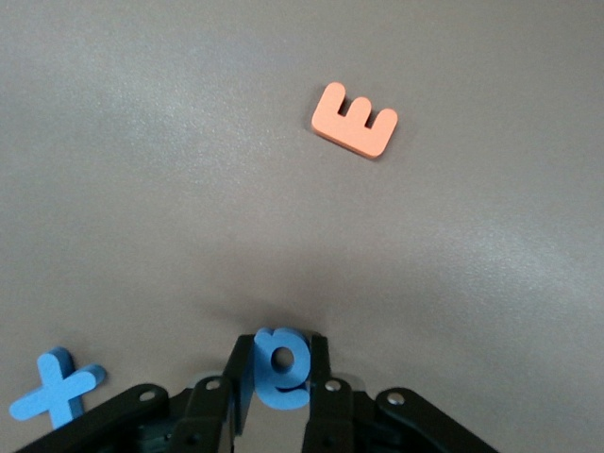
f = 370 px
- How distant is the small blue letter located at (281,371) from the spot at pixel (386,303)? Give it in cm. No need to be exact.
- 5 cm
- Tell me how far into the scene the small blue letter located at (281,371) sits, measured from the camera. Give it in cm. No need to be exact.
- 15 cm
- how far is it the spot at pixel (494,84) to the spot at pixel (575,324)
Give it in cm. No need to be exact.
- 11 cm
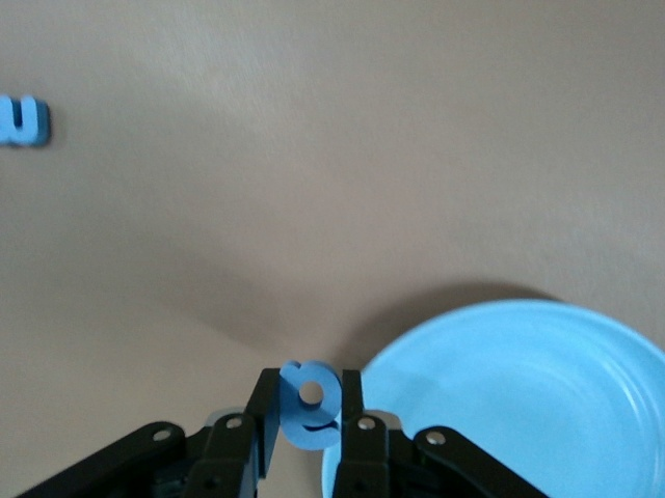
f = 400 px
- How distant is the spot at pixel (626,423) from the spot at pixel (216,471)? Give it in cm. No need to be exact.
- 23 cm
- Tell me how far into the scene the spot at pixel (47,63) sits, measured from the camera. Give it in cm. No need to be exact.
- 22 cm
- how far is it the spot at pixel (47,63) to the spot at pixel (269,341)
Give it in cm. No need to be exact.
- 19 cm
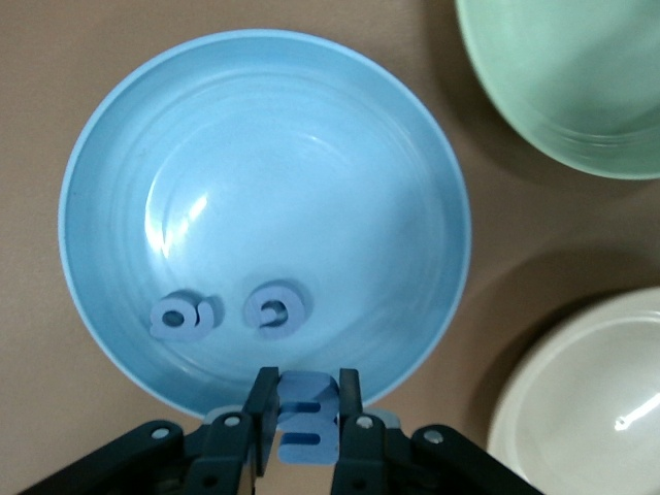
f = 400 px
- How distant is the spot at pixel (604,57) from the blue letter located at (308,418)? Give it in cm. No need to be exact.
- 23 cm
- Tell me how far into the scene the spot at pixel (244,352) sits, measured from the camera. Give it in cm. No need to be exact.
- 23 cm
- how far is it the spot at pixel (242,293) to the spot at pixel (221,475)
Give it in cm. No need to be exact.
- 14 cm
